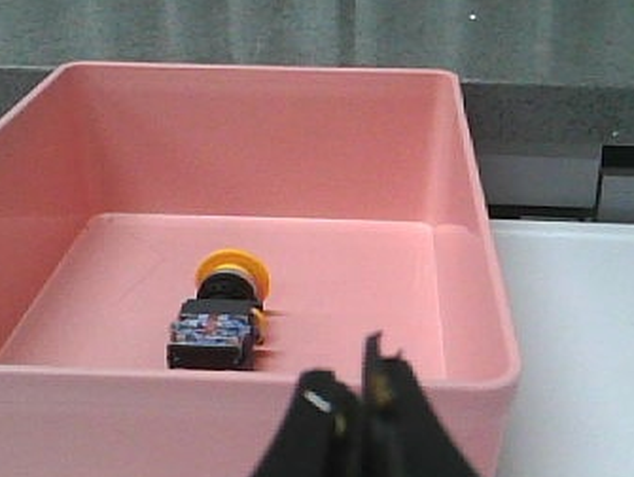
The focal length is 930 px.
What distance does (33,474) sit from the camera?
304 millimetres

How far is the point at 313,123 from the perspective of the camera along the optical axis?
562mm

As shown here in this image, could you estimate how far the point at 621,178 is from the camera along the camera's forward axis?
0.587 m

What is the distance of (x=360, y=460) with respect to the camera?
0.310 feet

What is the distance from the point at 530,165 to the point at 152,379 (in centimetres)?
37.1

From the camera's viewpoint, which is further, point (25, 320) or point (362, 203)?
point (362, 203)

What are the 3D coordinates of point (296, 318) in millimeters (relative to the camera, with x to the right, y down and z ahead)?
(-11, 42, 489)

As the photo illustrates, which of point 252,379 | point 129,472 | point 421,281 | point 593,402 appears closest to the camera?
point 252,379

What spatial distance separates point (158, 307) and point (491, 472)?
25.0 centimetres

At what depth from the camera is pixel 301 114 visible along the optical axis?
22.06 inches

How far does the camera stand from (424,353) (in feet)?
1.522

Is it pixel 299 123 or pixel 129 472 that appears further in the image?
pixel 299 123

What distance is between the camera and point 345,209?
58.7cm

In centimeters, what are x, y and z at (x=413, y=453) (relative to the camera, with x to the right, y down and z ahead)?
(0.9, 2.0, 9.1)

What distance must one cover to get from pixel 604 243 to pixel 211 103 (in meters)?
0.256

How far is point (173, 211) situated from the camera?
59.6 centimetres

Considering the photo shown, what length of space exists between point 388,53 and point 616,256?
0.198 metres

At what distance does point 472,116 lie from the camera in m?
0.576

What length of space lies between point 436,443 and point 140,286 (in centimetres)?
43.9

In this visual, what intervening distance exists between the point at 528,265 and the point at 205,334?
0.709 ft

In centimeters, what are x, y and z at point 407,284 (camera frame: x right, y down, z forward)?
(5.1, 2.6, 52.2)

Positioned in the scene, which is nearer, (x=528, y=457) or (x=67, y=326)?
(x=528, y=457)

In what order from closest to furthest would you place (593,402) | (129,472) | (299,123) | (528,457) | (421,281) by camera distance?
(129,472) < (528,457) < (593,402) < (421,281) < (299,123)
